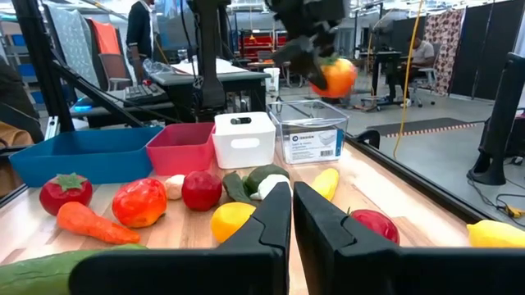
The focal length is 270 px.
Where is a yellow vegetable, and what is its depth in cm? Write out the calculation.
Pixel: (323, 185)
Opposite edges: (318, 175), (335, 187)
Size in the image = sqrt((335 - 318)^2 + (187 - 175)^2) = 21 px
Real size ≈ 3.5 cm
Depth = focal length * real size / size in the image = 270 * 3.5 / 21 = 45.0 cm
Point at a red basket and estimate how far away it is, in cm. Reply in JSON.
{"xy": [181, 151], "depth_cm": 54.6}
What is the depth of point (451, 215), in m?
0.388
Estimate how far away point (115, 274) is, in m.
0.036
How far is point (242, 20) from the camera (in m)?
4.415
